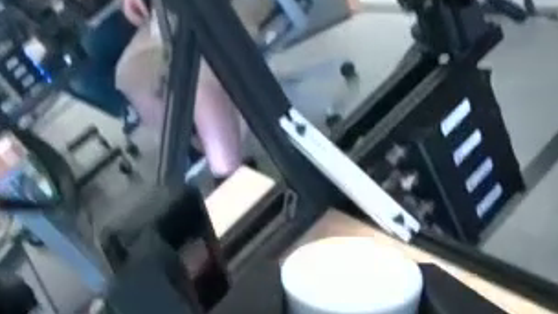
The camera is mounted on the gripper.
true distance the point at (162, 140) to the point at (254, 303) = 0.42 meters
true distance the point at (303, 287) to the point at (540, 173) = 1.79 meters
true distance the point at (245, 197) to the point at (522, 294) = 0.34 meters
camera range to the point at (540, 173) = 1.72 meters
the point at (549, 61) range from camera = 2.13 meters
farther item, the point at (162, 140) vs the point at (522, 294) = the point at (162, 140)
range to the point at (245, 197) = 0.68 meters
